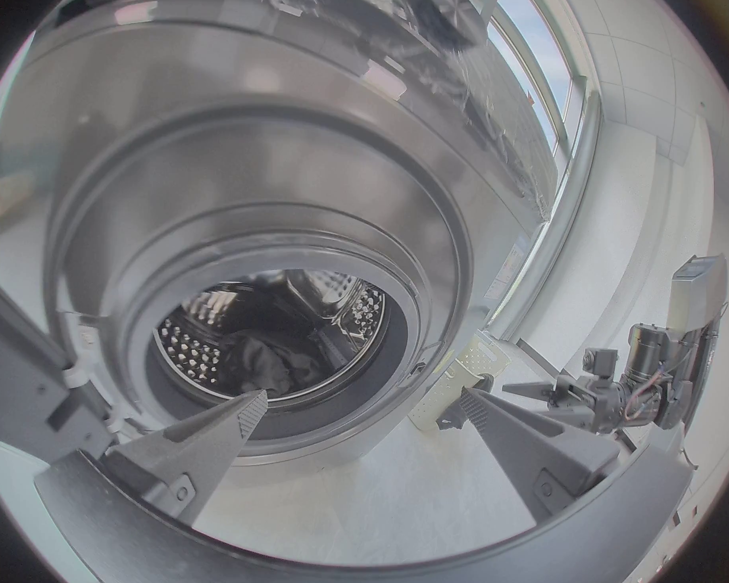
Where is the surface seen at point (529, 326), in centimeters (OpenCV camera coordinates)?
(175.0, 37.2, 182.0)

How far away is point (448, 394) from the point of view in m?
0.558

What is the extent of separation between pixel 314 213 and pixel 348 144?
0.148ft

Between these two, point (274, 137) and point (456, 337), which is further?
point (456, 337)

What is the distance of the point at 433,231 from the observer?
0.164 metres

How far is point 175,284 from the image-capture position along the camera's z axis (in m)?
0.093

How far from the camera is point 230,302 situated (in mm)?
414

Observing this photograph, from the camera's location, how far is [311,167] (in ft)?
0.333

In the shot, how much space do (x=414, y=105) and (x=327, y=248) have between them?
0.102m

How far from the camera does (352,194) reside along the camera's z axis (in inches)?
4.77

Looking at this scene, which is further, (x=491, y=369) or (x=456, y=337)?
(x=491, y=369)

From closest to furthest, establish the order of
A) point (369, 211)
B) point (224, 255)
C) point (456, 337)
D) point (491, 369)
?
point (224, 255), point (369, 211), point (456, 337), point (491, 369)

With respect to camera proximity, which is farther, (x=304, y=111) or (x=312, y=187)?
(x=312, y=187)

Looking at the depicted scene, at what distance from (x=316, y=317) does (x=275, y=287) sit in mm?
148

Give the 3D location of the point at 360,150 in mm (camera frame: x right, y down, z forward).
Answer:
(-2, -82, 105)

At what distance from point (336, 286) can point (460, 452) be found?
2.636 feet

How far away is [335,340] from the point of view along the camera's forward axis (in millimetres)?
510

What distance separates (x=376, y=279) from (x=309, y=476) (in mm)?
592

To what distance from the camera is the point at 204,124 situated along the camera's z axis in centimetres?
6.2

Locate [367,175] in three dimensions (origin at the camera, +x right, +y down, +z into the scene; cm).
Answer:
(0.2, -7.2, 11.7)

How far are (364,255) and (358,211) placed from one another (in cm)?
3.1

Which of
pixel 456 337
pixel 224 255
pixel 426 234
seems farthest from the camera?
pixel 456 337

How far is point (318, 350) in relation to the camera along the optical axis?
503 millimetres
